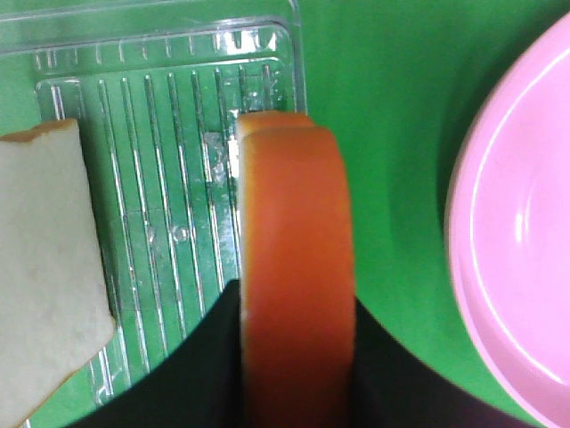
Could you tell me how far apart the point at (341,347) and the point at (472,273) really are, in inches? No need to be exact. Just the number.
5
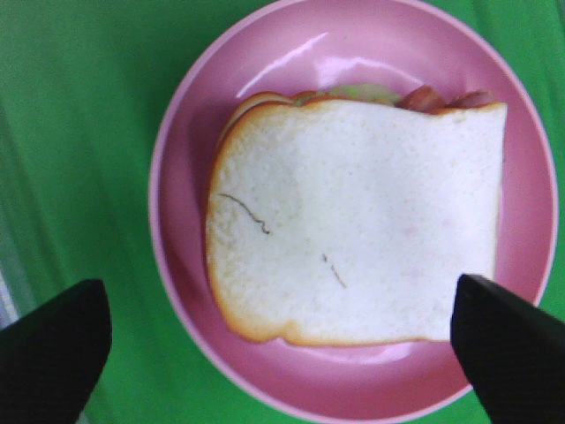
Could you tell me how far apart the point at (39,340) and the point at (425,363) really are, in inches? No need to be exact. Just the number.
8
